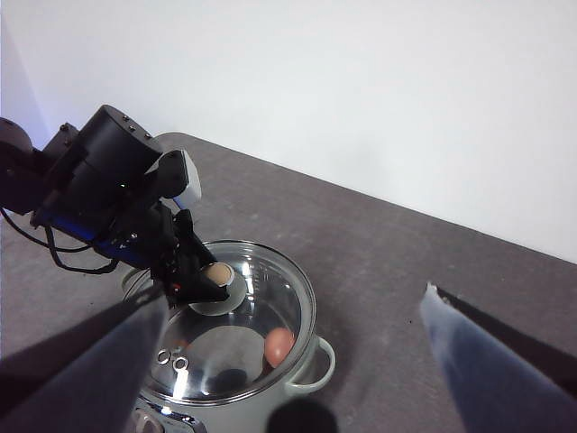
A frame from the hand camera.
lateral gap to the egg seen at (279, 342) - 2 cm left
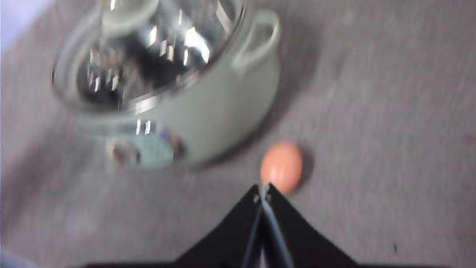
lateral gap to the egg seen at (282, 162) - 2 cm right
